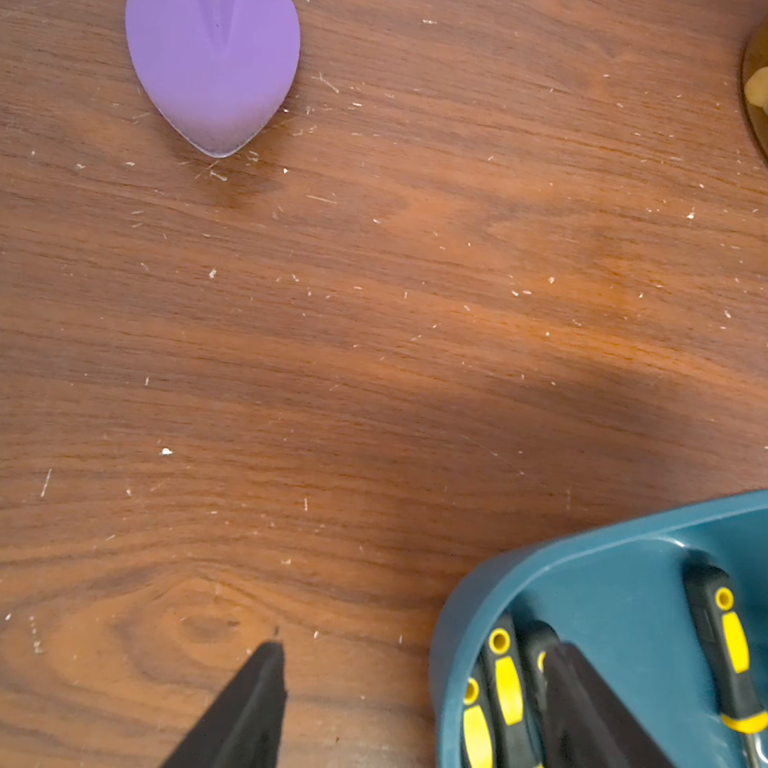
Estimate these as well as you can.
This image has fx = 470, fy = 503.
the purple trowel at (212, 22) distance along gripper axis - 0.19 m
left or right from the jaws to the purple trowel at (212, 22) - left
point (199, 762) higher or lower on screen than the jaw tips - lower
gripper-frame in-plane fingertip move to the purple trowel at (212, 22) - left 0.09 m, up 0.13 m
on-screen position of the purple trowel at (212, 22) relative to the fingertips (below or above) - above
